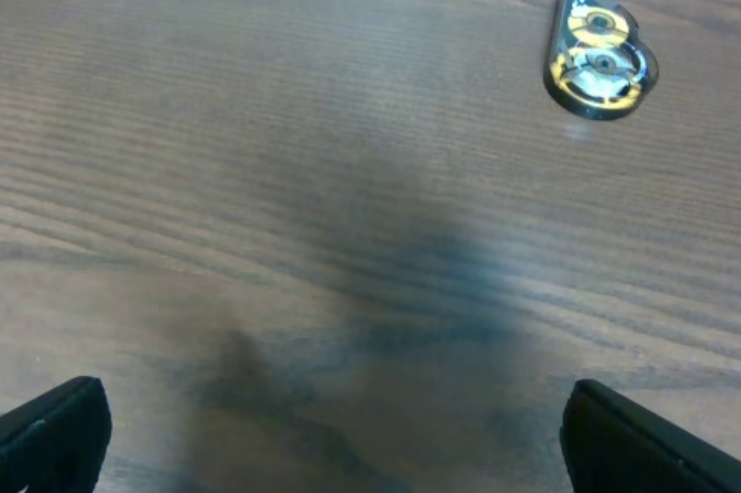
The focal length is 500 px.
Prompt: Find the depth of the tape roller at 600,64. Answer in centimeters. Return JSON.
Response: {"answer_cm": 23}

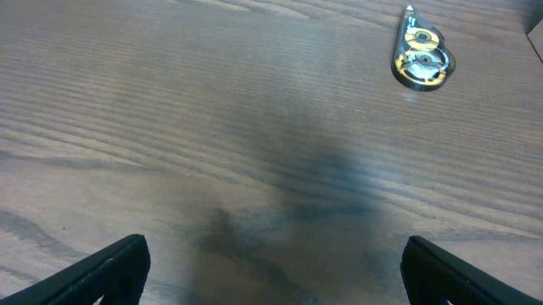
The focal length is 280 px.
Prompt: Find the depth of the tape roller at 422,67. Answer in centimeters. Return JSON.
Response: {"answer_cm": 22}

